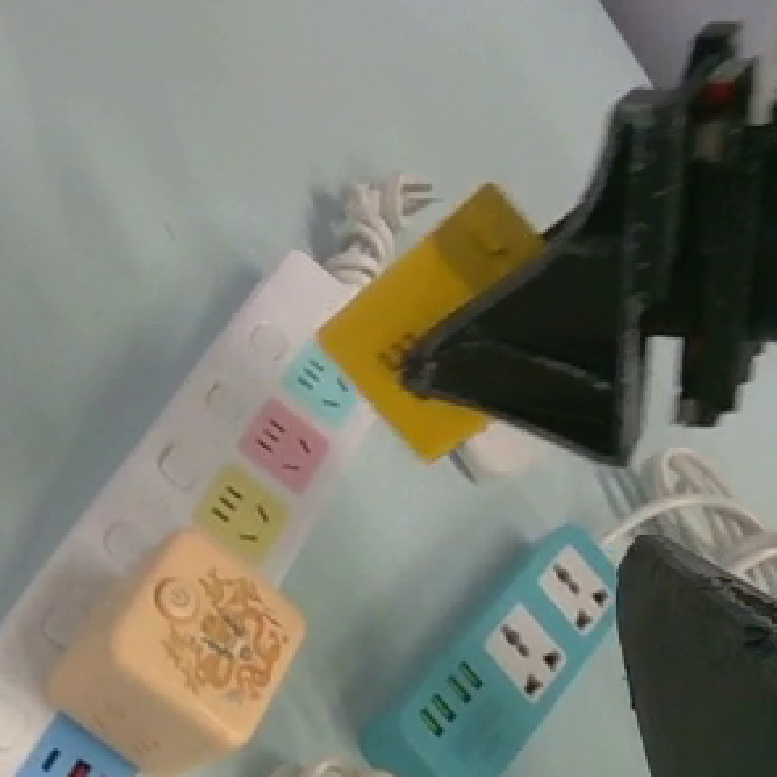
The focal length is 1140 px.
Before the grasp: does the beige cube @ [172, 665] fit within a 10 cm grip aperture? Yes or no? -> Yes
Report the depth value at the beige cube @ [172, 665]. In centimetres, please. Digits only. -> 34.5
